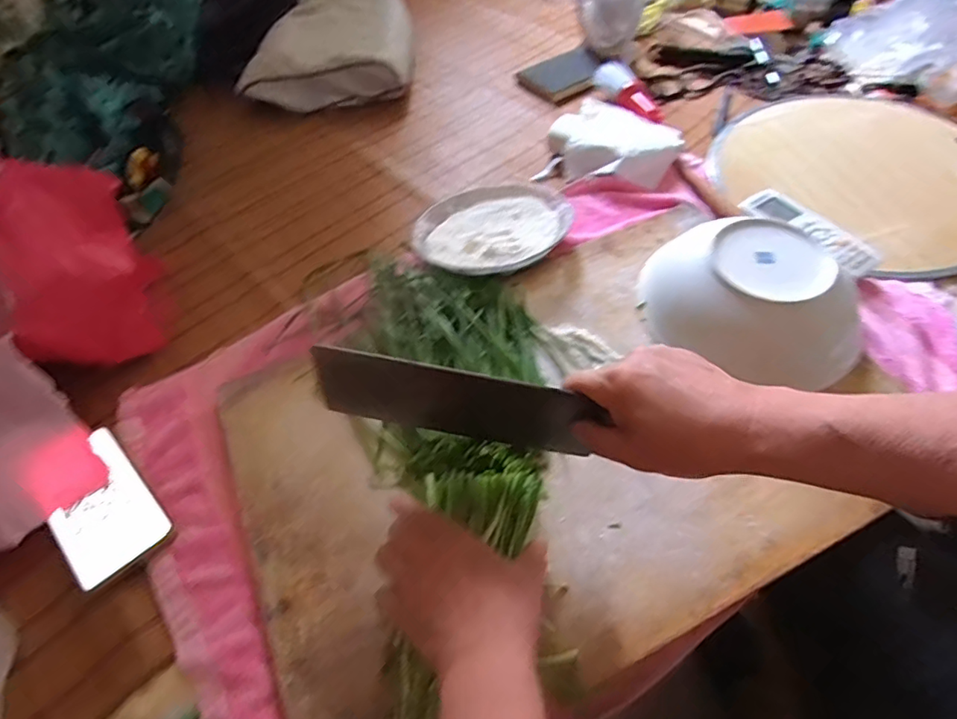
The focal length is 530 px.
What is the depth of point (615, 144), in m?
0.711
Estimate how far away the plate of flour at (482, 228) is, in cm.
61.6
